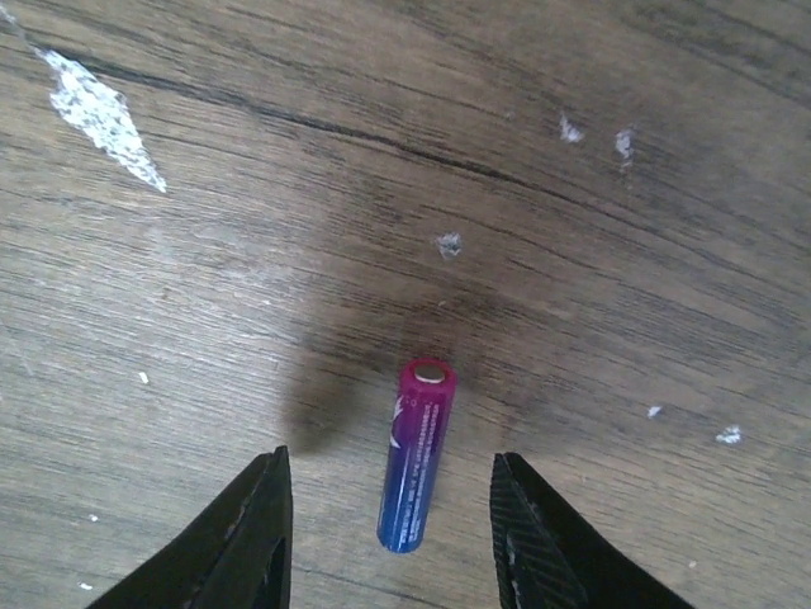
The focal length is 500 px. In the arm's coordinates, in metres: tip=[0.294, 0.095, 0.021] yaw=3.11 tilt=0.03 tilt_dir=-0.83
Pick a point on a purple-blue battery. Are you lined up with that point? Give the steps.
Purple-blue battery: pixel (426, 392)
Where the gripper would land: (411, 483)
Error right in the picture ~ 0.002 m
Error up in the picture ~ 0.021 m
Picture right, in the arm's axes = (cos(yaw), sin(yaw)) = (cos(3.11), sin(3.11)) = (-1.000, 0.032)
Picture up, in the arm's axes = (-sin(yaw), cos(yaw)) = (-0.032, -1.000)
Move = error right * picture right + error up * picture up = 0.002 * (-1.000, 0.032) + 0.021 * (-0.032, -1.000) = (-0.003, -0.021) m
New position = tip + move = (0.294, 0.095) + (-0.003, -0.021) = (0.291, 0.074) m
Length of the move = sqrt((-0.003)**2 + (-0.021)**2) = 0.021 m
Lined up (within 0.02 m)? 0.021 >= 0.02, so no
